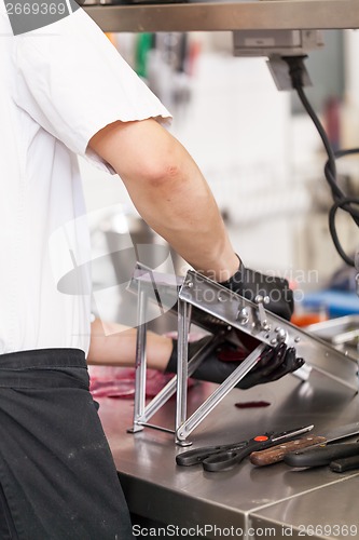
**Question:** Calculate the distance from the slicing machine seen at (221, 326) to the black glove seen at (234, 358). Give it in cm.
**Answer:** 6 cm.

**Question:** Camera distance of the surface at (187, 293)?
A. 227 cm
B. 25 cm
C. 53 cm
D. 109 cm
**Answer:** A. 227 cm

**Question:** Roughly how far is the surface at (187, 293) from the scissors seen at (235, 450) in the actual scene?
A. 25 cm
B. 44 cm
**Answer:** A. 25 cm

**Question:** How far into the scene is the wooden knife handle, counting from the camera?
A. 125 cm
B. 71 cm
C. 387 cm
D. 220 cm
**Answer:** D. 220 cm

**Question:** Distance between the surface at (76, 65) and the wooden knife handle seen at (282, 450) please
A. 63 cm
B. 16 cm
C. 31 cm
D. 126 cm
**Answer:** A. 63 cm

